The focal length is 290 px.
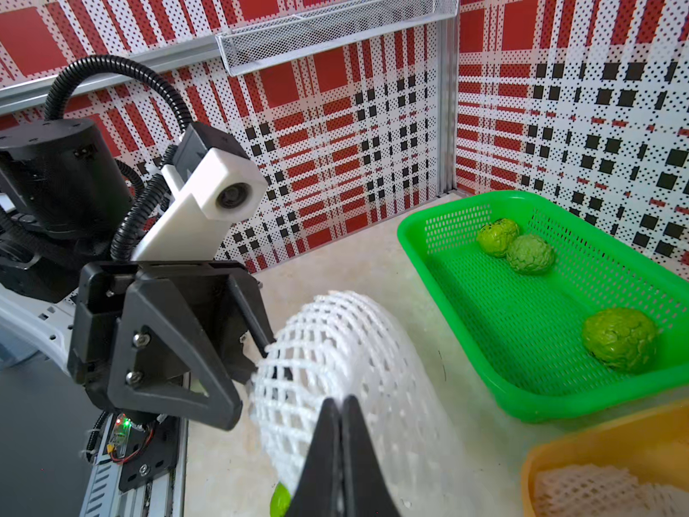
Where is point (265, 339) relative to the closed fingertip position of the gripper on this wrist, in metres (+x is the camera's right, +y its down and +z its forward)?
(-0.045, -0.004, 0.077)

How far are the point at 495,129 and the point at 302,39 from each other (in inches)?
18.00

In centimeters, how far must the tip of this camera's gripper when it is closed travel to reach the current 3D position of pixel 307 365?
3.1

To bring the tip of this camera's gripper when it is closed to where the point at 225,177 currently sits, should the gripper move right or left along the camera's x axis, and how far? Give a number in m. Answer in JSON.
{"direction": "left", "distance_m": 0.058}

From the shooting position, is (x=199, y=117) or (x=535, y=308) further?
(x=199, y=117)

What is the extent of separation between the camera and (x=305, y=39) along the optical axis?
53.1 cm

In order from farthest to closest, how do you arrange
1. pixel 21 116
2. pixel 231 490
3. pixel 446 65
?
pixel 446 65 > pixel 21 116 > pixel 231 490

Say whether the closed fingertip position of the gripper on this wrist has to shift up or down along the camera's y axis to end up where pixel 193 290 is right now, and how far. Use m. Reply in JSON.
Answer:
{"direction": "up", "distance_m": 0.032}

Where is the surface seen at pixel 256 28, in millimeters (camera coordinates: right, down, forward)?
(-158, -385, 506)

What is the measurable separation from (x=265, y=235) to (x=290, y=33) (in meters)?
0.40

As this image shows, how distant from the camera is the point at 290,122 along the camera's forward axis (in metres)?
0.63

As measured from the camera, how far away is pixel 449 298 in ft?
1.69

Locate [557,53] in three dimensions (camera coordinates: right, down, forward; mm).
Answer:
(363, -326, 504)

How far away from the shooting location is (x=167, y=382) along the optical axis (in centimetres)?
15.5

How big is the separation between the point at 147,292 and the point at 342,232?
2.236 ft

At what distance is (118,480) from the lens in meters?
0.38

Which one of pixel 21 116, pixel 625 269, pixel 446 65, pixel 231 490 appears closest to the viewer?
pixel 231 490

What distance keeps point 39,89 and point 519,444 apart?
0.82 metres

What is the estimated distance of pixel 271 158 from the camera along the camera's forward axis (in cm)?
64.4

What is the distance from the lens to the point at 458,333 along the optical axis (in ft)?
1.16

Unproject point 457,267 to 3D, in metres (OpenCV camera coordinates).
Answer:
(0.216, 0.016, 0.569)

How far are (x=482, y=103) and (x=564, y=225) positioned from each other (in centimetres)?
34.7

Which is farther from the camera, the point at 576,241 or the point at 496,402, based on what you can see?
the point at 576,241

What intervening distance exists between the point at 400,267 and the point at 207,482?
0.45m

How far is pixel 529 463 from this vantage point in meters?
0.27

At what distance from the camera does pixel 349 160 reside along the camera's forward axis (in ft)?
2.37

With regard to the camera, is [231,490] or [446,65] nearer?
[231,490]
